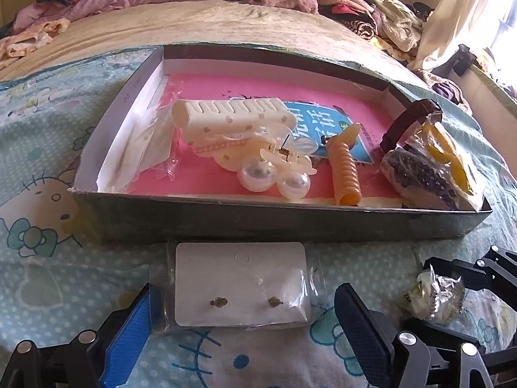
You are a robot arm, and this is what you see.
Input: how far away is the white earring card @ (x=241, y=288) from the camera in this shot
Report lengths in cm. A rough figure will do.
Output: 11 centimetres
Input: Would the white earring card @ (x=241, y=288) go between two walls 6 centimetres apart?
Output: yep
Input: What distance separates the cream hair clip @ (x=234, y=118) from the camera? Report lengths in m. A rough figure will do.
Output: 0.13 metres
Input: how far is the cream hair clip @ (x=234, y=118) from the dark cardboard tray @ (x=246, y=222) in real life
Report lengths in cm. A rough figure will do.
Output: 6 centimetres
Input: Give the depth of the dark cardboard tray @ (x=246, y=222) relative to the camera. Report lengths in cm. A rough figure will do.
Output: 11 centimetres
